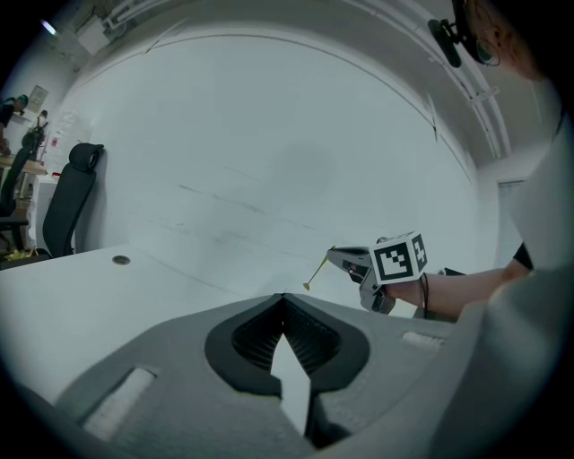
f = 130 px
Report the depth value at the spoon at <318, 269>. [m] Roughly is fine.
0.49 metres.
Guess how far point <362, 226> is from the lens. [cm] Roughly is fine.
51 centimetres.
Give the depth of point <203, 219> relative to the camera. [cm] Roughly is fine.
43 centimetres.
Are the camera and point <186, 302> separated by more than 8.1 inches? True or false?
True.
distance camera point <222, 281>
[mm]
447 millimetres.
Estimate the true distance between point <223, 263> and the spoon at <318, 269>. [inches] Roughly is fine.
14 inches.
